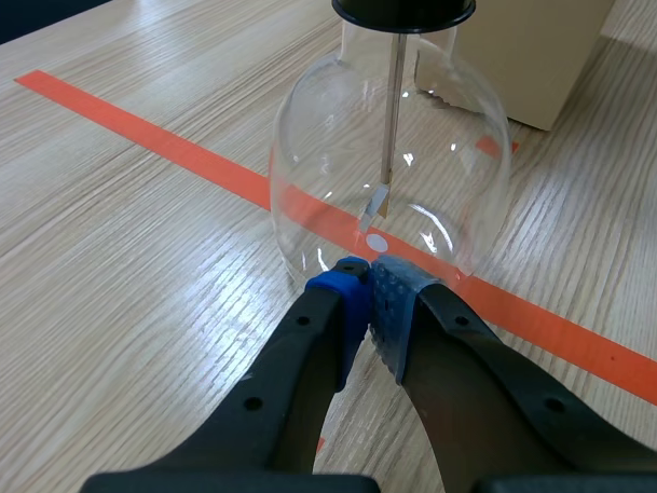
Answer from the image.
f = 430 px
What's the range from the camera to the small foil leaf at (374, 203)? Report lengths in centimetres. 14.7
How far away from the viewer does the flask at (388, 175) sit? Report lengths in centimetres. 13.8
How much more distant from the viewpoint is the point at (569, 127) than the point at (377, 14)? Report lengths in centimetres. 16.6
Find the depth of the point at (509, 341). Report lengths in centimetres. 17.8
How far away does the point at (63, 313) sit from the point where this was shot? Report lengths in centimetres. 18.9
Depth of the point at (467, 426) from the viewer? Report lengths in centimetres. 9.1
